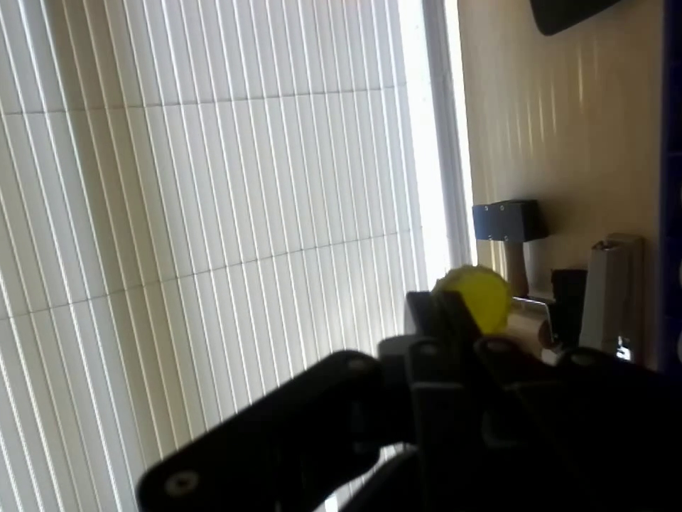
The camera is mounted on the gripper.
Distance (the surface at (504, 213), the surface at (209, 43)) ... 41.2 cm.
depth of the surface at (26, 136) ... 57.8 cm.
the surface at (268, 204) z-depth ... 68.7 cm.
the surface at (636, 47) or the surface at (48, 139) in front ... The surface at (636, 47).
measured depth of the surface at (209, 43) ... 63.5 cm.
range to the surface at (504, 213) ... 62.5 cm.
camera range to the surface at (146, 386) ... 66.2 cm.
